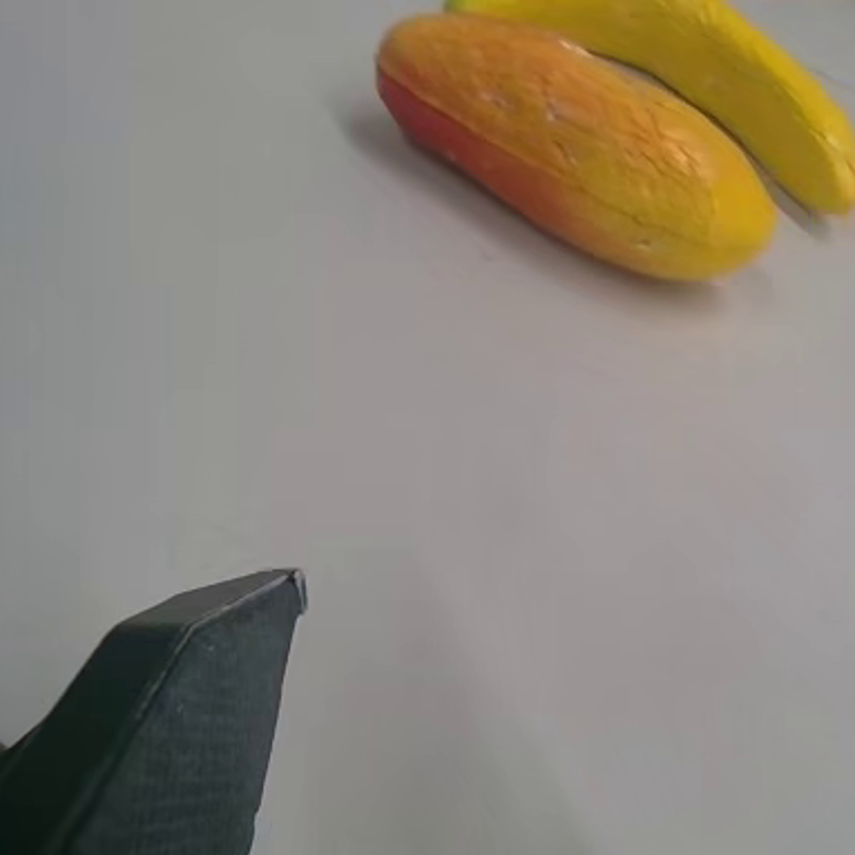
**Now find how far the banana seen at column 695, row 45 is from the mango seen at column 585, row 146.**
That's roughly 11.5 centimeters.

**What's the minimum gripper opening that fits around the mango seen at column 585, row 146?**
Maybe 4.4 centimeters.

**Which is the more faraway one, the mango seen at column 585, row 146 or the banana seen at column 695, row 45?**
The farther one is the banana.

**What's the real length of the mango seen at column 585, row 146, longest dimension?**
11.5 centimeters.

